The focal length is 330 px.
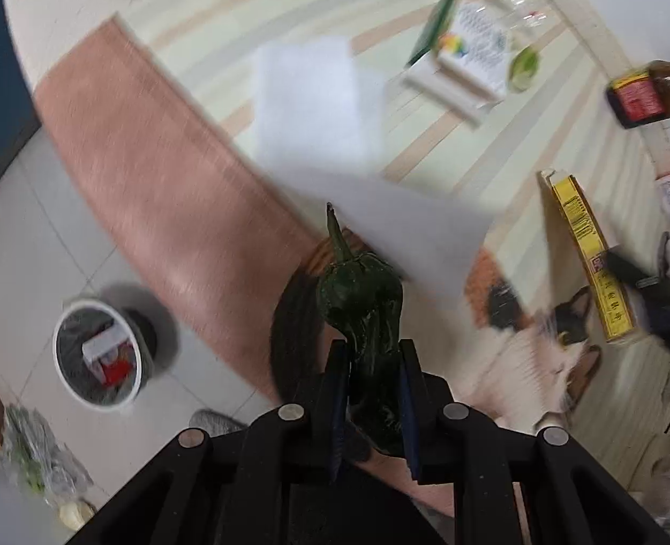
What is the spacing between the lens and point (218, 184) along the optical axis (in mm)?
159

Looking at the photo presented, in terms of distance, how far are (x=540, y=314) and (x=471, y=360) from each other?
0.076 meters

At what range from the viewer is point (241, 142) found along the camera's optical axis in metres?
0.162

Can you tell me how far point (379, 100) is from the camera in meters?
0.181

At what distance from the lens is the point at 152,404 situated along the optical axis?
0.824 meters

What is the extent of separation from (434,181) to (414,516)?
15.62 inches

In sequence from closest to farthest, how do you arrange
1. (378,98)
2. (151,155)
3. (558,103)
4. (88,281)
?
(151,155), (378,98), (558,103), (88,281)

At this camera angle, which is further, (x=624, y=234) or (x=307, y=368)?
(x=624, y=234)

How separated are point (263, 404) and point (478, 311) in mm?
862

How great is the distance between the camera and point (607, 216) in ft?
0.839

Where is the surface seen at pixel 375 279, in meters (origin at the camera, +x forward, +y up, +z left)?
(0.111, -0.002, -0.014)

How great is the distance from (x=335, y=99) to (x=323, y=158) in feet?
0.128

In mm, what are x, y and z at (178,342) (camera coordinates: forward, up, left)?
(857, -201, 452)

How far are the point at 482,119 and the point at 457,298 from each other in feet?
0.433

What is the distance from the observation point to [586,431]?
0.245 meters

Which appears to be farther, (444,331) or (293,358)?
(444,331)

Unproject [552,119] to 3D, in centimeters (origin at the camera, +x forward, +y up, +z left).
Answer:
(22.8, 14.0, -19.5)

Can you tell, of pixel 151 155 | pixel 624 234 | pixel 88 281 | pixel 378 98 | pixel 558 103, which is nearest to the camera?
pixel 151 155

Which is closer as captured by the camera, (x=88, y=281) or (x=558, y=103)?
(x=558, y=103)

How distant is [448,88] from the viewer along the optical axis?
18.1 centimetres

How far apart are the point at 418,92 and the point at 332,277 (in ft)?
0.481

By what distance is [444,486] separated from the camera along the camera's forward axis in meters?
0.195

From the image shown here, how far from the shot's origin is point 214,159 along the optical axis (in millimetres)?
158
